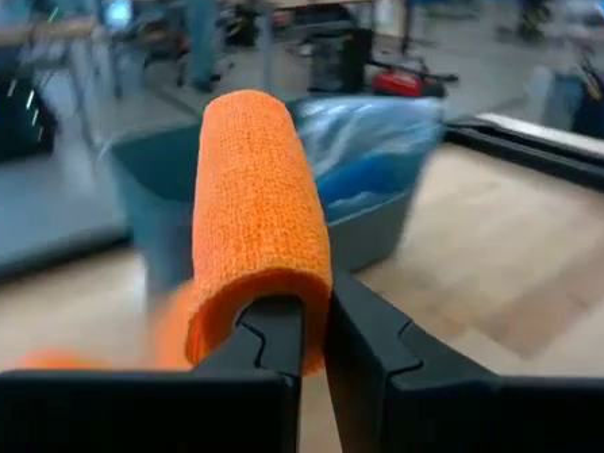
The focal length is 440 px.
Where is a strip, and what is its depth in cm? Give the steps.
Pixel: (253, 184)
Opposite edges: (192, 224), (327, 236)
Size in pixels = √((327 - 192)² + (236 - 224)²) = 136 px
Physical size ≈ 3.4 cm
Depth = focal length × physical size / size in pixels = 440 × 3.4 / 136 = 11.0 cm
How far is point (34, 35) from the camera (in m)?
2.801
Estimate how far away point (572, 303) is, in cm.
36.3
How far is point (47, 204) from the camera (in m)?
2.377
